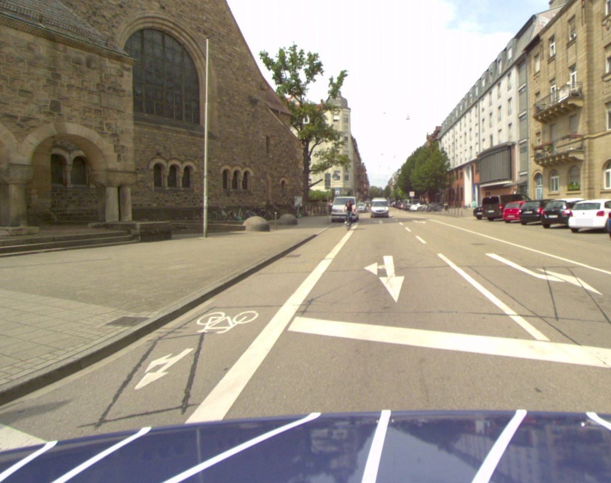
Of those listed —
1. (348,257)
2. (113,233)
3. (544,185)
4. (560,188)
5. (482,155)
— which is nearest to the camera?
(348,257)

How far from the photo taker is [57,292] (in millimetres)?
8279

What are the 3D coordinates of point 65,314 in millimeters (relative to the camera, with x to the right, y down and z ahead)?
(-3314, 1004, 6707)

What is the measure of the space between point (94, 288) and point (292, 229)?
15.5 meters

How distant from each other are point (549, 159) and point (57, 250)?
99.6 ft

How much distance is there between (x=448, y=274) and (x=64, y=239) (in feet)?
38.8

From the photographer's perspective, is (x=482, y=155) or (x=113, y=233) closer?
(x=113, y=233)

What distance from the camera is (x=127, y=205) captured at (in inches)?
645

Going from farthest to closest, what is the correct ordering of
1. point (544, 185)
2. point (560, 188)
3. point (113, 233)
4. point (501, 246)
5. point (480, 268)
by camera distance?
point (544, 185) → point (560, 188) → point (113, 233) → point (501, 246) → point (480, 268)

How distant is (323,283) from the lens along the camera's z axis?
334 inches

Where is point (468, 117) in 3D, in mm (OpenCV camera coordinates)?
(26280, -19837, 59110)

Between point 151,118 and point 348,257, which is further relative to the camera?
point 151,118

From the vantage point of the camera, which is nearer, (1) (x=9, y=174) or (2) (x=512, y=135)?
(1) (x=9, y=174)

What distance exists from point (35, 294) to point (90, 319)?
2398mm

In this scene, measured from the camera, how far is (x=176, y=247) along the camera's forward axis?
1452cm

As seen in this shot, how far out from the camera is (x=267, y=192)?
110 feet

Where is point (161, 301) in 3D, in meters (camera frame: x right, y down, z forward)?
(-2.23, 0.94, 7.30)

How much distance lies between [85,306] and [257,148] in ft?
86.8

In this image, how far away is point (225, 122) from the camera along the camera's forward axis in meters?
29.5

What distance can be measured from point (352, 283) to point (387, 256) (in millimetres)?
3786

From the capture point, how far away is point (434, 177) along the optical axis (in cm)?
6436

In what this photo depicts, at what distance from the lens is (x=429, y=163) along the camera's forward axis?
213 feet

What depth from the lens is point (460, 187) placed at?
66560mm
